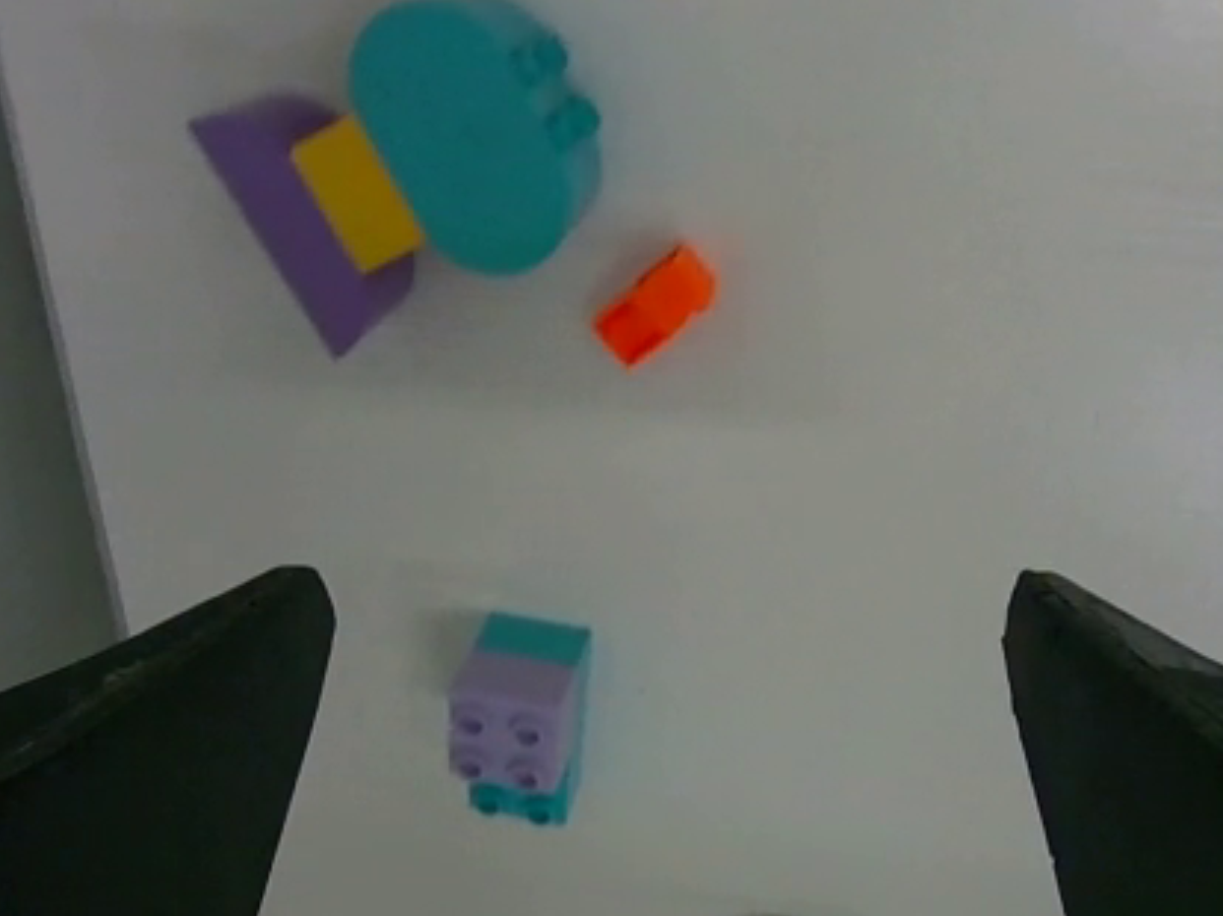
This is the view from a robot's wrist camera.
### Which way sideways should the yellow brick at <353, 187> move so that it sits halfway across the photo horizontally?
right

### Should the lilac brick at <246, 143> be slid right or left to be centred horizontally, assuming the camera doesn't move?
right

